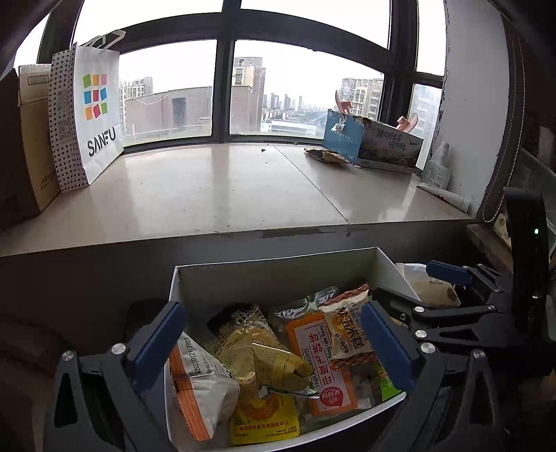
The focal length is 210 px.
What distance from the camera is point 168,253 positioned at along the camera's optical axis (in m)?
0.268

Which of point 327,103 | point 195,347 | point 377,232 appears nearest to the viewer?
point 195,347

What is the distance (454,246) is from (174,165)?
829 millimetres

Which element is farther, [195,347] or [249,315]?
[249,315]

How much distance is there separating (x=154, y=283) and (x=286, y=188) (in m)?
0.291

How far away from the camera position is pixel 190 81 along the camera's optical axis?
54.7 cm

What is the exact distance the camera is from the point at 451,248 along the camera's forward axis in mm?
486

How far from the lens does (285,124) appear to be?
0.745 m

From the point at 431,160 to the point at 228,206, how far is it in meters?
0.710

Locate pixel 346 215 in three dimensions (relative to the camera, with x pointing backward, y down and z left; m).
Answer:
(-0.347, -0.044, -0.123)

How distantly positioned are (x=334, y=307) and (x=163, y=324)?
0.182 meters

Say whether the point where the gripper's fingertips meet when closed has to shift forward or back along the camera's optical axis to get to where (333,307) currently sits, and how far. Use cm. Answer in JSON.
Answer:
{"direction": "forward", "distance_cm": 9.0}

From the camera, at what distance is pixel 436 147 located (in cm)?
56.2

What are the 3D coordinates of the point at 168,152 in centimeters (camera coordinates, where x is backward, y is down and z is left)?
(-56.4, -27.4, 32.9)

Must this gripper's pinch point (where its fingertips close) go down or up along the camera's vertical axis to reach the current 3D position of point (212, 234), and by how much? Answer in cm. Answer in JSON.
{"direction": "up", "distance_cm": 4.3}

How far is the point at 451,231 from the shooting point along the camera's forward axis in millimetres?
436

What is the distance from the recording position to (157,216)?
0.294 m

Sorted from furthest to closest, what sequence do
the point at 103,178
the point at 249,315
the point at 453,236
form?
the point at 453,236, the point at 103,178, the point at 249,315

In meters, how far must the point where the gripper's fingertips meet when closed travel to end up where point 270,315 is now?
0.131

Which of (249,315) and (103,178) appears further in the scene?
(103,178)

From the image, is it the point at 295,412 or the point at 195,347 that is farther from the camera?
the point at 295,412

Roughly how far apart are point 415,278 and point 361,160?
0.435m

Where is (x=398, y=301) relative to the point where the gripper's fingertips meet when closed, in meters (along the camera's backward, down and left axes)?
(-0.004, 0.010, -0.092)

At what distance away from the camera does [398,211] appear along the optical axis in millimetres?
392

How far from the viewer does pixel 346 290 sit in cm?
32.8

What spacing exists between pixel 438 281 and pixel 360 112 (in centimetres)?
79.8

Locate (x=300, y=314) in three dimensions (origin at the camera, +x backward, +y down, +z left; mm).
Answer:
(-228, 82, -29)
